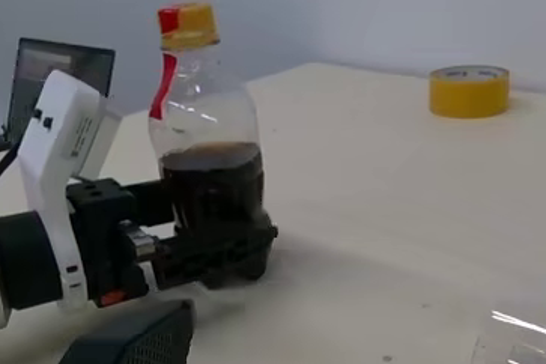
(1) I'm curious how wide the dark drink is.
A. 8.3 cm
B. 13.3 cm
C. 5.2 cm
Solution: C
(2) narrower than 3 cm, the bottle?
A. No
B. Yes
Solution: A
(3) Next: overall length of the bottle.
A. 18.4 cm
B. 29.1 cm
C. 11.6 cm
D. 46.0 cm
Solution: C
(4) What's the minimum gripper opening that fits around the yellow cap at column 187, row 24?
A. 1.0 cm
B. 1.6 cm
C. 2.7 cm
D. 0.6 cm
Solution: C
